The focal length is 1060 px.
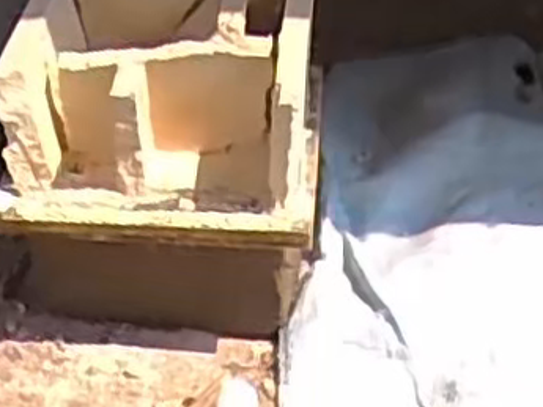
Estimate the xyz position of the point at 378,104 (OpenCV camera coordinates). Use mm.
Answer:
(104, -97, 1051)

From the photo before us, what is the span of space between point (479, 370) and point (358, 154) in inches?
10.65

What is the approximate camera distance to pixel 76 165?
81.8cm

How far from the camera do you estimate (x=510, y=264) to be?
2.886ft

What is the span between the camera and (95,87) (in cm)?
74.9

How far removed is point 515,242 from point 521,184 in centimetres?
8.7

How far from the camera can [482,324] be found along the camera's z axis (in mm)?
824

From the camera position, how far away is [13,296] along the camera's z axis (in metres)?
0.868

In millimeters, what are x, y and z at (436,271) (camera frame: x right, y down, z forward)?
(131, 54, 860)

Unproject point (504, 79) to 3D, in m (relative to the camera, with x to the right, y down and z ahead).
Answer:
(0.231, -0.124, 1.084)

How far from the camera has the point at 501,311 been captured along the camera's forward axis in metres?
0.837

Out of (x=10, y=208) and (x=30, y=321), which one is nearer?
(x=10, y=208)

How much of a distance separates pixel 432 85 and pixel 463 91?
0.032 meters

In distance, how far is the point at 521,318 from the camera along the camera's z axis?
2.738 feet

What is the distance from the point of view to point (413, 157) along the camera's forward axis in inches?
39.02

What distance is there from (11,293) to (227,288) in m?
0.195

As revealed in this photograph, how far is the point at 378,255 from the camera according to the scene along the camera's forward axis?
87.8 centimetres

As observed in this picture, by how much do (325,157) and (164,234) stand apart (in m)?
0.230

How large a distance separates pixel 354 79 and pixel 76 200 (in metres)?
0.409

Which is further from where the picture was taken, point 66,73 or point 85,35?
point 85,35
